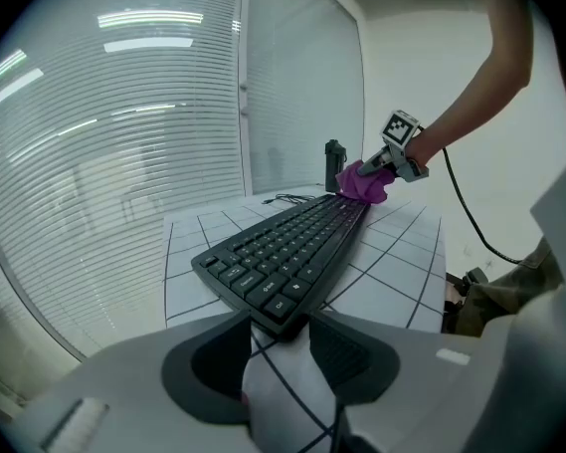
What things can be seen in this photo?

There is a black keyboard, a purple cloth, a black upright object, a cable, window blinds, a tiled white table and someone's arm with a hand-held device.

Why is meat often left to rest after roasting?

Resting lets the juices settle back through the meat, so it stays moist when cut.

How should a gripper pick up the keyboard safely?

Grip it firmly by its edges and keep it level, without pressing down on the keys.

Please tell me the depth of the point at (363,181) as seen from the camera. (in centimeters) Round it.

39 centimetres

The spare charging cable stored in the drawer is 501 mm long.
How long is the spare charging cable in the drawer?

501 mm

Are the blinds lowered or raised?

The blinds are lowered, covering the window.

Say the depth of the keyboard at (289,251). (in centimeters) Round it.

17 centimetres

